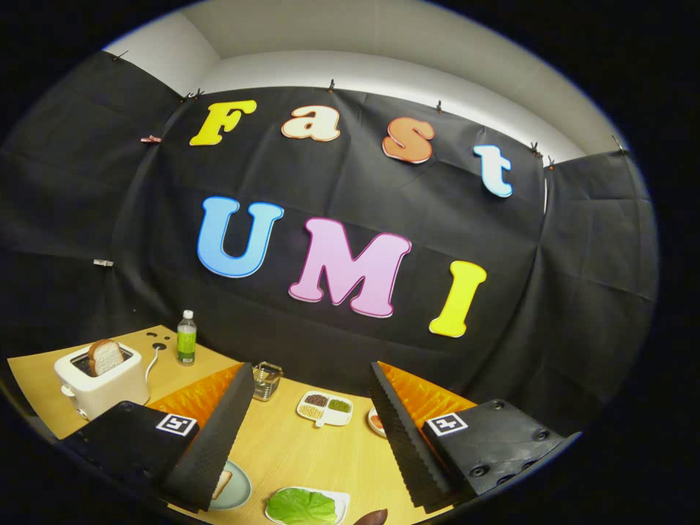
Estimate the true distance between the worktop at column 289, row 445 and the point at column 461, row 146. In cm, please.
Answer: 121.8
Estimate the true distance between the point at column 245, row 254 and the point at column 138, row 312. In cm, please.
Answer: 67.1
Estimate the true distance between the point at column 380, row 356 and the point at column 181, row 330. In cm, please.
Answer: 64.6
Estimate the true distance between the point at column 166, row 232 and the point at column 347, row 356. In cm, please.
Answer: 91.4
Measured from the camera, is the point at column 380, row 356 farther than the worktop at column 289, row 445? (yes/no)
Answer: yes
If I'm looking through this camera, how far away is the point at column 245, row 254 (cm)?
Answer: 76.5
